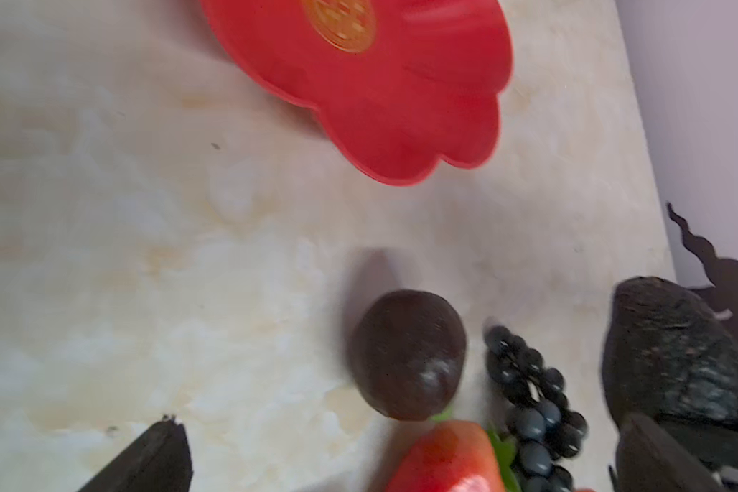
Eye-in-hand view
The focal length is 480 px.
**What distance along the pointing axis separates the jaws from the dark wrinkled fruit at (405, 354) (inches)? Roughly is fine. Number only.**
4

**The gripper tips — how far from the red flower-shaped fruit bowl at (377, 43) (inches)? Roughly is fine. Number only.**
11

